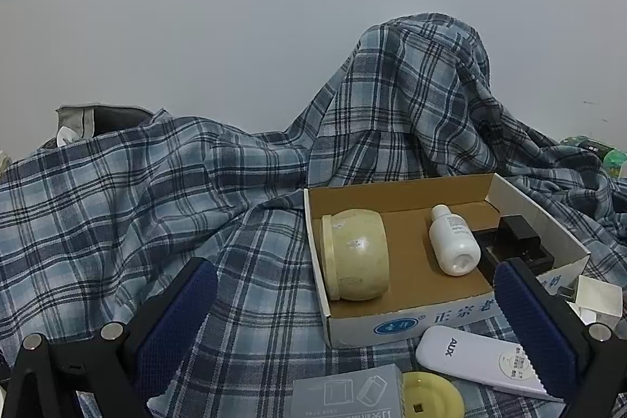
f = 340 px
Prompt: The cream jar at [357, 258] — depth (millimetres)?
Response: The camera is 229 mm from the cream jar at [357, 258].

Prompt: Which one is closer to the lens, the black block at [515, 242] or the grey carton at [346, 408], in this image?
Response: It's the grey carton.

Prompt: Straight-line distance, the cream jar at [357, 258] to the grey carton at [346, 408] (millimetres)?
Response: approx 106 mm

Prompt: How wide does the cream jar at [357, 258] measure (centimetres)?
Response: My estimate is 4.7 cm.

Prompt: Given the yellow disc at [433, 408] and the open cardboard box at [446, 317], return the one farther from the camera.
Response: It's the open cardboard box.

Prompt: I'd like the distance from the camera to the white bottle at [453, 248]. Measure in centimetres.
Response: Roughly 28.0 cm.

